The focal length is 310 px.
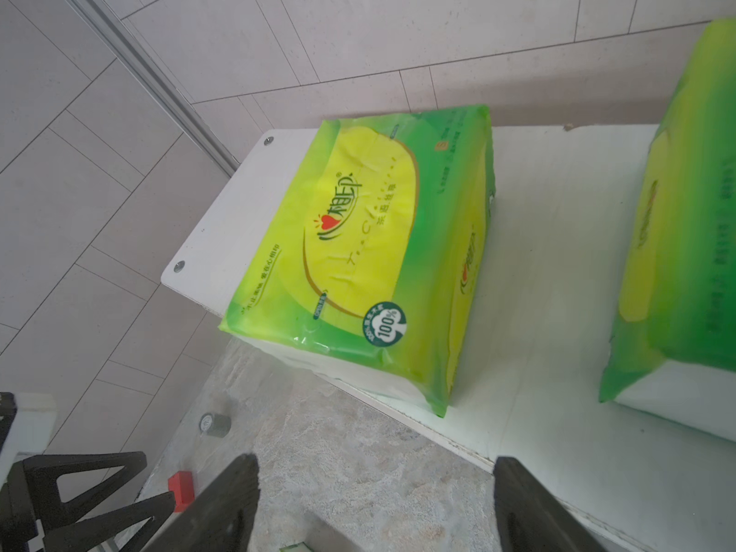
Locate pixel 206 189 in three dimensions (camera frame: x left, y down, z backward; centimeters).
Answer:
(36.8, -18.2, -72.2)

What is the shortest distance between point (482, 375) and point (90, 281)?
0.71 metres

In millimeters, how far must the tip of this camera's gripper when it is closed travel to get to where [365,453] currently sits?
455

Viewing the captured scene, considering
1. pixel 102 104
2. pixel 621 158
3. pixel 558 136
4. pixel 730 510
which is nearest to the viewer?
pixel 730 510

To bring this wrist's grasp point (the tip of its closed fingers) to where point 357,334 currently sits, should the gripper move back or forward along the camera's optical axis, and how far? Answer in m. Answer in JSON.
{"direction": "forward", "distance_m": 0.025}

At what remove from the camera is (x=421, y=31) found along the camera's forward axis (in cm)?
32.5

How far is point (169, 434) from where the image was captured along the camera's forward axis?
730 mm

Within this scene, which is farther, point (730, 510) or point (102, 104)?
point (102, 104)

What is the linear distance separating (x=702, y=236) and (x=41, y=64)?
77.7cm

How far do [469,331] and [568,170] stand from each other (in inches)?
4.51

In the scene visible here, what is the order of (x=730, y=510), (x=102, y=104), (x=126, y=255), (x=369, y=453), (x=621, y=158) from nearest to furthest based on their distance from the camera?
1. (x=730, y=510)
2. (x=621, y=158)
3. (x=369, y=453)
4. (x=102, y=104)
5. (x=126, y=255)

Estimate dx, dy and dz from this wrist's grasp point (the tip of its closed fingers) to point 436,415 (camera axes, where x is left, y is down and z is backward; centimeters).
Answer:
(-3.1, 0.8, -5.4)

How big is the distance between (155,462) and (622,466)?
90.1cm

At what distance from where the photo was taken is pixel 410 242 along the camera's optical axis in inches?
5.12

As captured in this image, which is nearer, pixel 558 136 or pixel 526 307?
pixel 526 307

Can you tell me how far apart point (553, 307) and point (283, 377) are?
57.8 centimetres

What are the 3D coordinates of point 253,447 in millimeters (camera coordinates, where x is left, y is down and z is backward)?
(218, 306, -581)

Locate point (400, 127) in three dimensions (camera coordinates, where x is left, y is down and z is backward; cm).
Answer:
(-1.8, -7.3, -16.8)

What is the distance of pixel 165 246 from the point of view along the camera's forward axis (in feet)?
2.21

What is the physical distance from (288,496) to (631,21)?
2.244 feet

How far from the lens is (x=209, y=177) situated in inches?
28.45

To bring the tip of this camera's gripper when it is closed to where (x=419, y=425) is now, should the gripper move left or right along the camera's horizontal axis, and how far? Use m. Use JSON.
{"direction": "right", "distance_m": 0.025}

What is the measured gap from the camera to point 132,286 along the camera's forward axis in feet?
2.08

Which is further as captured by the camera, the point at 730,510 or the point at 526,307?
the point at 526,307

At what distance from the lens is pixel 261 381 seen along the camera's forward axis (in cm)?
65.1

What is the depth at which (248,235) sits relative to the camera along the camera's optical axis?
0.28m

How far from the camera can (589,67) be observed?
0.938ft
